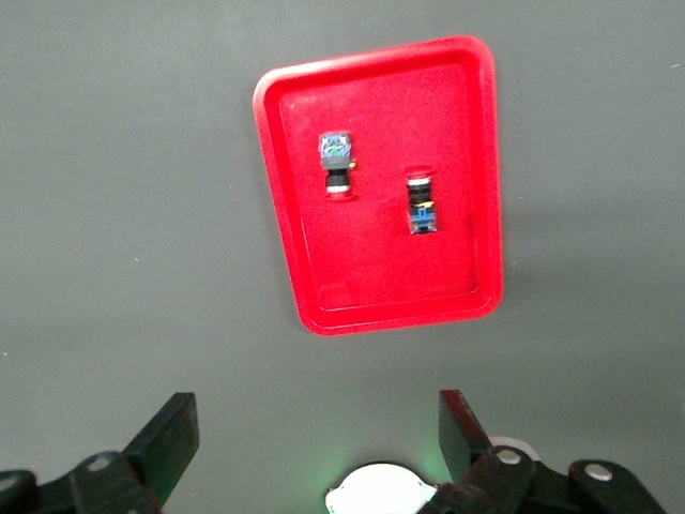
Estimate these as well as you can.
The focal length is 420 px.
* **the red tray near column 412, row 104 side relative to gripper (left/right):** right
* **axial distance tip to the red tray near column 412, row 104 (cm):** 33
